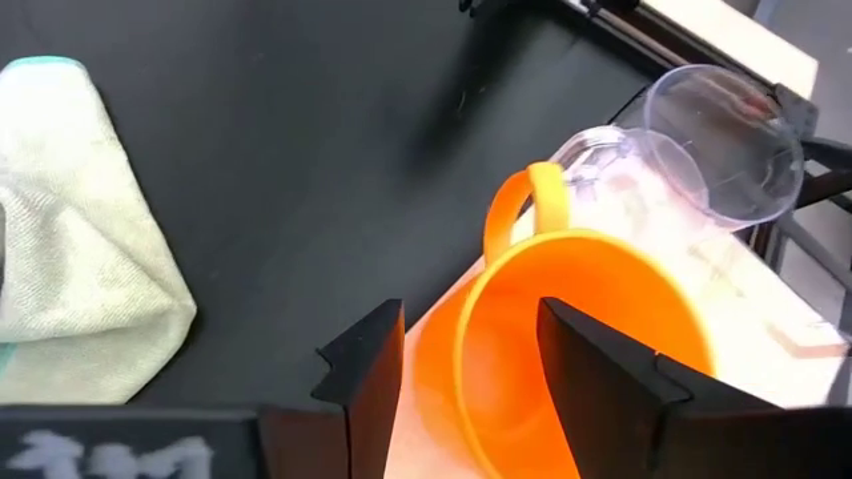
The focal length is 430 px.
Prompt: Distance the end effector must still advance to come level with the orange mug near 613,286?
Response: 0.045 m

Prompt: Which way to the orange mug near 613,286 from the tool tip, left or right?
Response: Right

